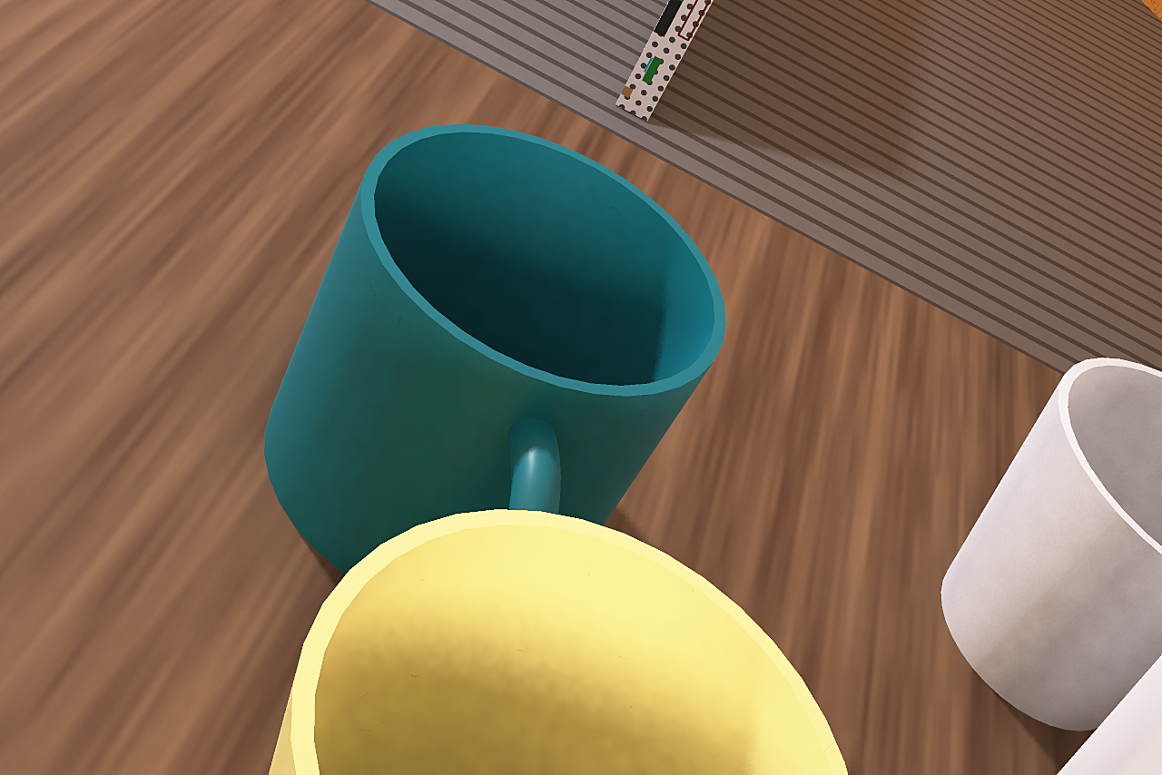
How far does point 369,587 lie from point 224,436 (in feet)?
0.512

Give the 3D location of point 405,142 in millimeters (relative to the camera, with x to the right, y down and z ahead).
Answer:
(-41, -57, 323)

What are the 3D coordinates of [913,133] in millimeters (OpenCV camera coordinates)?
(636, -485, 2661)

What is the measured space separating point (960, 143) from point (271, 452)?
100.86 inches

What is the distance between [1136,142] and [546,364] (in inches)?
120.88

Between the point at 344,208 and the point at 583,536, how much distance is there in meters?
0.231

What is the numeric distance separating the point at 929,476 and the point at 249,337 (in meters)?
0.225

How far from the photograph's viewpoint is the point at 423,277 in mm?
371

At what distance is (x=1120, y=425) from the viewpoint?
0.414 metres

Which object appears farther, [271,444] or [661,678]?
[271,444]

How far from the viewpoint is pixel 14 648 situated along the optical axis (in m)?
0.283

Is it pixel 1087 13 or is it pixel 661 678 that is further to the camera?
pixel 1087 13

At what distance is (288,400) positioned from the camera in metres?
0.333

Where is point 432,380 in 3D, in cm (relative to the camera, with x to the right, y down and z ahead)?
(-3.1, -0.1, 29.0)

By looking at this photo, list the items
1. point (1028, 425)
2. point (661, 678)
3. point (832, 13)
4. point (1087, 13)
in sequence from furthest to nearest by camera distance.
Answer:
point (1087, 13) → point (832, 13) → point (1028, 425) → point (661, 678)

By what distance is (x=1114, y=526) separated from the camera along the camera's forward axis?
0.347 meters

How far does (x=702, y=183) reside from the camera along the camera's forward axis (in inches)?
20.87

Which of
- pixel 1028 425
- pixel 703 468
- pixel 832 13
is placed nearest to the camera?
pixel 703 468

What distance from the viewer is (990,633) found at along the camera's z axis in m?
0.392

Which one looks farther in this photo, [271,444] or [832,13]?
[832,13]

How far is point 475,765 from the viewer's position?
0.255 m

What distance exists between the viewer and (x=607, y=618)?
0.233 m
